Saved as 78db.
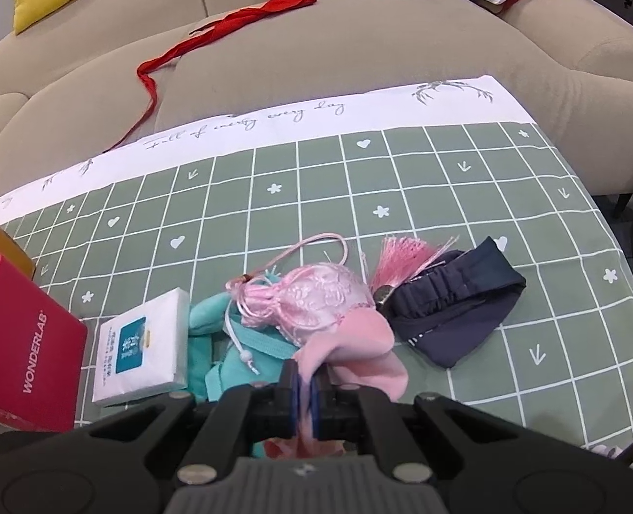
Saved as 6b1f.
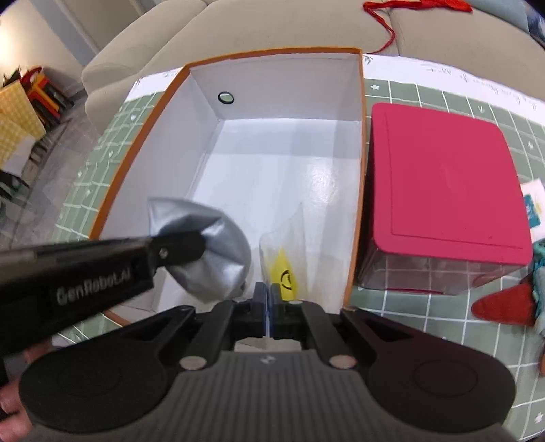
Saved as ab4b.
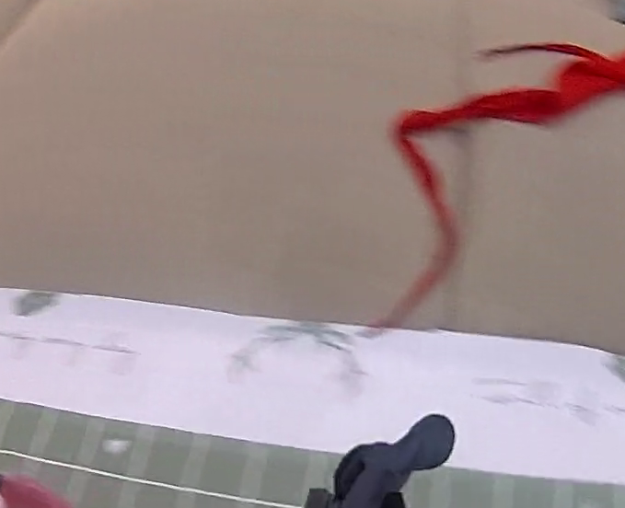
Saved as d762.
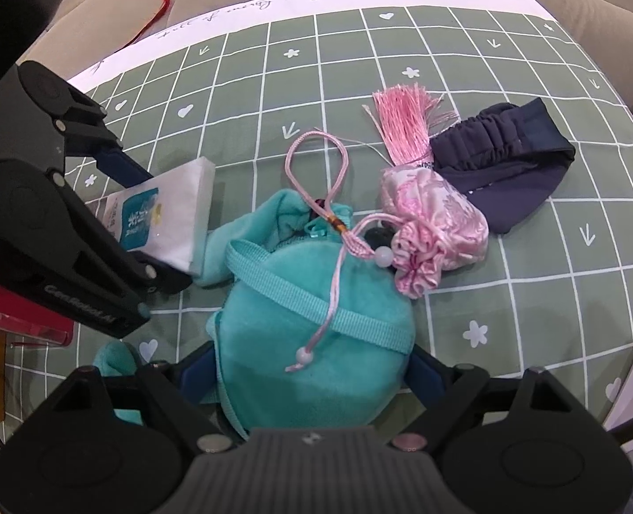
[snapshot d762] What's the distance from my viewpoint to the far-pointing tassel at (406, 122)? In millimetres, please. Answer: ~198 mm
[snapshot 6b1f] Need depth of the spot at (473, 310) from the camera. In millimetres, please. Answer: ~184 mm
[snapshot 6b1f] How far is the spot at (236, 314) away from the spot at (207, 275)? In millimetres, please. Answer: ~65 mm
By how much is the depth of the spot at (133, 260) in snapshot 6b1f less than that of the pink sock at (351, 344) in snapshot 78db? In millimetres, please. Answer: 52 mm
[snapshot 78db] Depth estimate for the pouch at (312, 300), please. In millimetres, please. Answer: ~197 mm
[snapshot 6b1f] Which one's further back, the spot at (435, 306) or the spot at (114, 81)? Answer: the spot at (114, 81)
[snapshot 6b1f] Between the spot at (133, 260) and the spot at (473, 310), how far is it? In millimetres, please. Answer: ~282 mm
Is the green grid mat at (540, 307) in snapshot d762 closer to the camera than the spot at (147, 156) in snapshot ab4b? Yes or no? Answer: yes
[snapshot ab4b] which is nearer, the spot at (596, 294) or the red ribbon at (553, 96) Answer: the spot at (596, 294)
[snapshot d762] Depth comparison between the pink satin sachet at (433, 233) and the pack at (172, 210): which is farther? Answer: the pack
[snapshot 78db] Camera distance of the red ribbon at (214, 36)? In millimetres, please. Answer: ~612 mm
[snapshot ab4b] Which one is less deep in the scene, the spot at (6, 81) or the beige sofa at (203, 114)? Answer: the beige sofa at (203, 114)
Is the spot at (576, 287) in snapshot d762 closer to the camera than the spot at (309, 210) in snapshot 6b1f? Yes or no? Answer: yes
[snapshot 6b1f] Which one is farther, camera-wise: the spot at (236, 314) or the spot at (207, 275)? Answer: the spot at (207, 275)
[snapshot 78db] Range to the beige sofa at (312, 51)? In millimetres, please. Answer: ~528 mm
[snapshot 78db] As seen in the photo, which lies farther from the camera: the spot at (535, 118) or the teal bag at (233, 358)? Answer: the spot at (535, 118)
